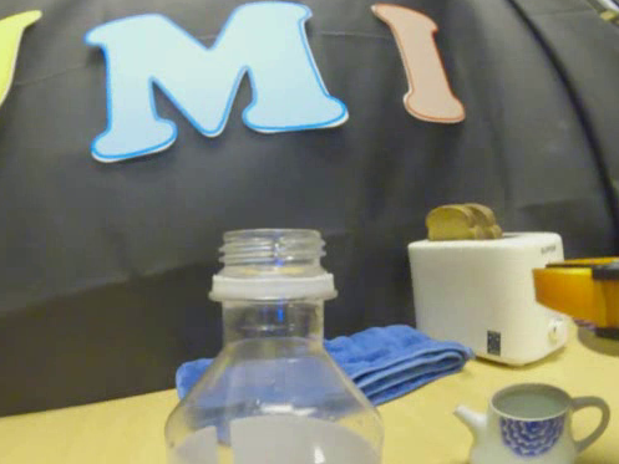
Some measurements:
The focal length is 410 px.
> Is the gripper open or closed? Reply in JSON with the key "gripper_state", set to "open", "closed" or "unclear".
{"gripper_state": "unclear"}
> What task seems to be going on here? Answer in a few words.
Possibly handling a clear bottle on a table
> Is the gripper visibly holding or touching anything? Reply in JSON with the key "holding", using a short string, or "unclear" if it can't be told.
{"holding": "unclear"}
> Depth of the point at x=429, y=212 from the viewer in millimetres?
About 593 millimeters.
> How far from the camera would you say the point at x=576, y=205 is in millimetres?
About 679 millimeters.
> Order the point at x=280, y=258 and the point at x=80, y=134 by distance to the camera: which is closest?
The point at x=280, y=258.
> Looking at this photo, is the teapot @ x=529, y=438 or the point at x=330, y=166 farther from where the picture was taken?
The point at x=330, y=166.
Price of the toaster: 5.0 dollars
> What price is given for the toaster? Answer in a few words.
5.0 dollars
